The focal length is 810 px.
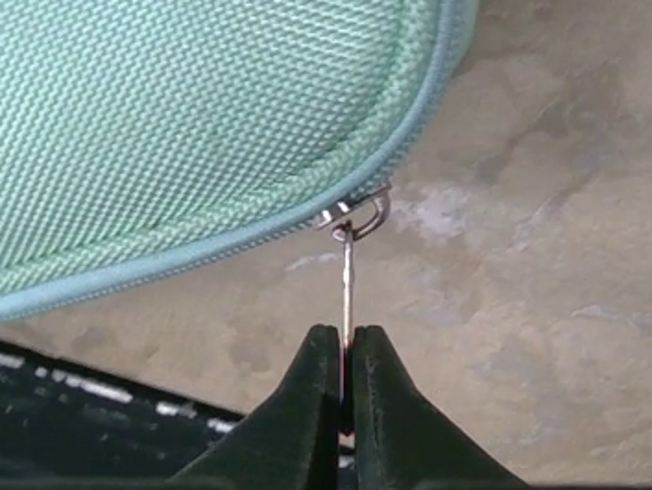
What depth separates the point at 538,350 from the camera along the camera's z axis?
0.750 feet

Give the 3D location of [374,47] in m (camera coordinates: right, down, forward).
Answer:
(0.006, -0.026, 0.105)

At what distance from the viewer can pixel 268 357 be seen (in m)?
0.253

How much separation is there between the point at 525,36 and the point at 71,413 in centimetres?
19.4

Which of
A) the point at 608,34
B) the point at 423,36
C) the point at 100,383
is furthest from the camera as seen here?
the point at 100,383

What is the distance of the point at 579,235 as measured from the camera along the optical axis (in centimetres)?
21.3

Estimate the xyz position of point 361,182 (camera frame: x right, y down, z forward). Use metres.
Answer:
(0.005, -0.009, 0.110)

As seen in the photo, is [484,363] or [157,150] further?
[484,363]

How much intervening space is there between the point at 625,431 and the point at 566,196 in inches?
2.95

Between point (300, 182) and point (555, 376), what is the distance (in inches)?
5.76

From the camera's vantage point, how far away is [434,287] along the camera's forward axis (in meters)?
0.229

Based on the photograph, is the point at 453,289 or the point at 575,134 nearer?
the point at 575,134

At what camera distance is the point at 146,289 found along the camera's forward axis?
0.256 meters

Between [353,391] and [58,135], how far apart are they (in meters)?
0.056

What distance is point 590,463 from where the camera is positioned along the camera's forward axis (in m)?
0.238

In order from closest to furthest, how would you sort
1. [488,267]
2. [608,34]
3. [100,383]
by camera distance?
[608,34] → [488,267] → [100,383]

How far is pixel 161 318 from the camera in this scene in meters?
0.258

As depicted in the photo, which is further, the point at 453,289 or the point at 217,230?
the point at 453,289

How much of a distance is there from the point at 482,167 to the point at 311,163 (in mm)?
111

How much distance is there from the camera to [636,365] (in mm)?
222

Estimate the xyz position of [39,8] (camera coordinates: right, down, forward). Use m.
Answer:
(-0.040, -0.033, 0.115)

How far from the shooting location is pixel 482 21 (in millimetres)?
199
